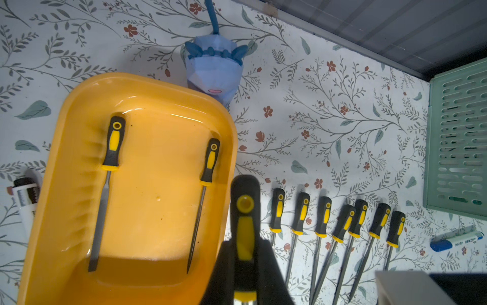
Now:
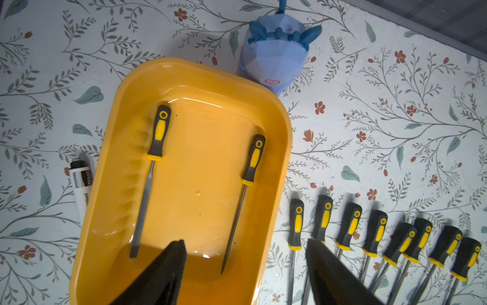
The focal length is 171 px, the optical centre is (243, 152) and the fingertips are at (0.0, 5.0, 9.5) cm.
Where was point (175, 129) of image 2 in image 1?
[131, 139]
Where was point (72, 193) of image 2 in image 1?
[17, 213]
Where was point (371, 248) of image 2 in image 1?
[321, 230]
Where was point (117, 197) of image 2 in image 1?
[70, 211]
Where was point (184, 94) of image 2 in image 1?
[137, 105]
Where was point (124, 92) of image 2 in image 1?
[70, 106]
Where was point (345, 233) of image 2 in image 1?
[298, 220]
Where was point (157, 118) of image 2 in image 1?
[110, 129]
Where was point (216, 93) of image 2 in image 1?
[170, 103]
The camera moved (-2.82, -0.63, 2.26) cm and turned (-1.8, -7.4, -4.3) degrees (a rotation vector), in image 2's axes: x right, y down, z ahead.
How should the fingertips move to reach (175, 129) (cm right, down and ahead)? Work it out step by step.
In image 1: (131, 139)
Lens distortion: small
Corrected for the turn = (131, 139) rotated by (1.8, 7.4, 4.3) degrees = (161, 128)
Disparity in x = 161 - 175 = -14 px
Pixels from centre = 161 - 243 = -82 px
Depth = (focal length * move right - pixels from centre * move ahead) / disparity = (171 * (-2.82) - (-82) * 2.26) / (-14) = (-482.22 - (-185.32)) / (-14) = -296.9 / (-14) = 21.2 cm
Right of the camera ≈ -8.4 cm
Down from the camera ≈ -2.6 cm
Offset = (right, down, depth) - fingertips = (-8.4, -2.6, 21.2) - (0.0, 5.0, 9.5) = (-8.4, -7.6, 11.7) cm
Between the fingers? no
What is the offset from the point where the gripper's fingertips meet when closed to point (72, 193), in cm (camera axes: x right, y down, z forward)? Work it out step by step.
In image 1: (17, 213)
Lens distortion: small
Corrected for the turn = (17, 213) rotated by (1.8, 7.4, 4.3) degrees = (68, 185)
Disparity in y = 185 - 193 = -8 px, too small to triangulate
Estimated depth ≈ 20.1 cm
Right of the camera ≈ -20.2 cm
Down from the camera ≈ 4.5 cm
Offset = (right, down, depth) - fingertips = (-20.2, 4.5, 20.1) - (0.0, 5.0, 9.5) = (-20.2, -0.5, 10.6) cm
Between the fingers? no
